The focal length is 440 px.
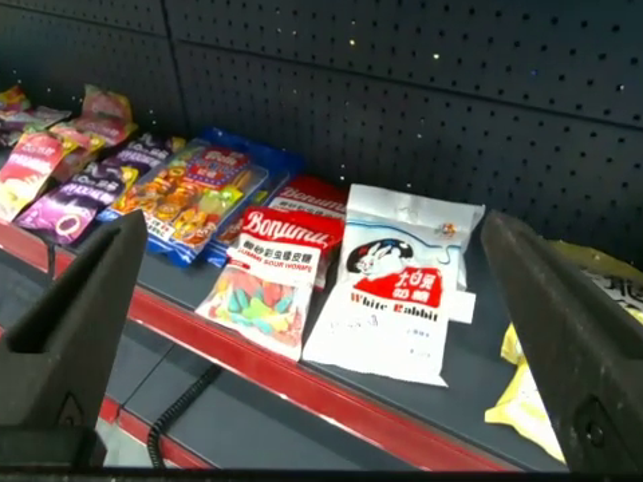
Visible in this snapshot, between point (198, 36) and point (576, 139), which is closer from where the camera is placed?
point (576, 139)

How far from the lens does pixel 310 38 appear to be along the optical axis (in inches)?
20.95

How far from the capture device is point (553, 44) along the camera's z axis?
44.1 cm

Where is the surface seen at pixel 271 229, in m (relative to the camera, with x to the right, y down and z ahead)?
(-0.060, -0.013, 0.520)

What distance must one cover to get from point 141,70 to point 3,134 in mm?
278

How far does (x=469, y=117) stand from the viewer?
1.693 feet

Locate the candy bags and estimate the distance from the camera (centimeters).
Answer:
(260, 275), 49.0 centimeters

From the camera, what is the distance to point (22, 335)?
77mm

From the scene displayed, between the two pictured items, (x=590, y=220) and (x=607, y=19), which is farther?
(x=590, y=220)

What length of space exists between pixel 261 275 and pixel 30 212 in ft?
1.180

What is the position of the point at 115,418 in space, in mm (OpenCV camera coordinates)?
(-398, 345, 818)

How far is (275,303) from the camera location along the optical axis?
0.471 m

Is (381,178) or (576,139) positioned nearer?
(576,139)

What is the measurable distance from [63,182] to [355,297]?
0.484 meters

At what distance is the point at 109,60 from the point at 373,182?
0.481 m

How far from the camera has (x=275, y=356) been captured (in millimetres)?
449

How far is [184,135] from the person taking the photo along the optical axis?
2.371 feet

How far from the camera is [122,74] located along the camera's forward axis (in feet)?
2.309
